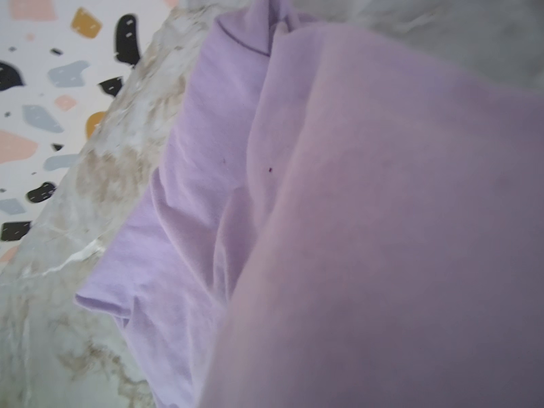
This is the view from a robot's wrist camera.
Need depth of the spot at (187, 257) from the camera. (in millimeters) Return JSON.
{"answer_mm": 149}

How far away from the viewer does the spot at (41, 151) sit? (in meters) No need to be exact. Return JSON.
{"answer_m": 0.27}

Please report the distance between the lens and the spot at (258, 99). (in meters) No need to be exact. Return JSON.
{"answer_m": 0.14}

